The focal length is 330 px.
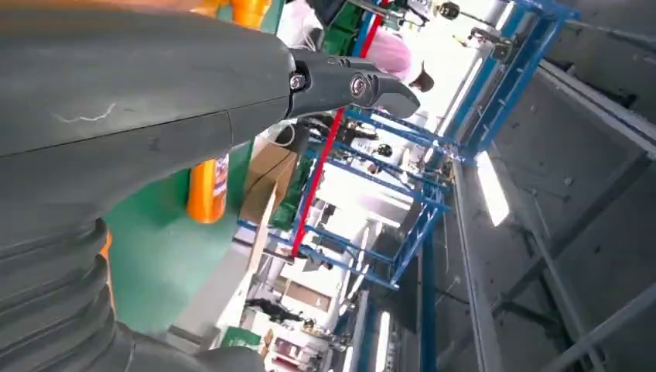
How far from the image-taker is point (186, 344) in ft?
4.984
